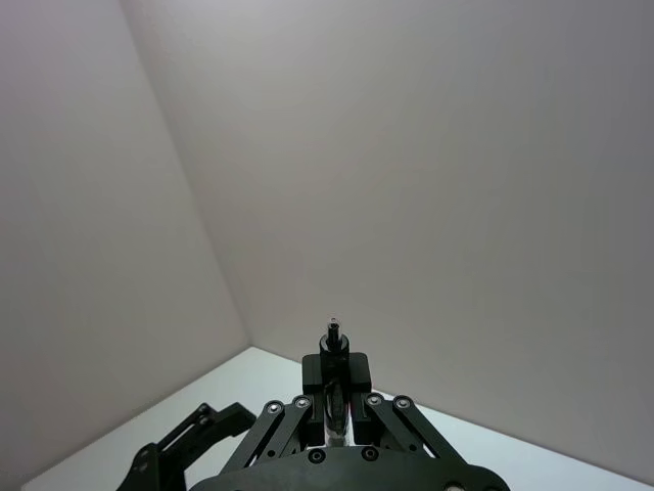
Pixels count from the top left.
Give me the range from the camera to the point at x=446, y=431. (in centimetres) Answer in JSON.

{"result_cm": 52.7}

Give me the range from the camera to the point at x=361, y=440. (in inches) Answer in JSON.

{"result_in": 5.4}

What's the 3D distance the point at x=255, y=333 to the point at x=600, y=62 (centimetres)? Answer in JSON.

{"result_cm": 81.3}

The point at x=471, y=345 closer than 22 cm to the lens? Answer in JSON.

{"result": false}

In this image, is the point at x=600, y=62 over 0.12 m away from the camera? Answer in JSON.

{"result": true}

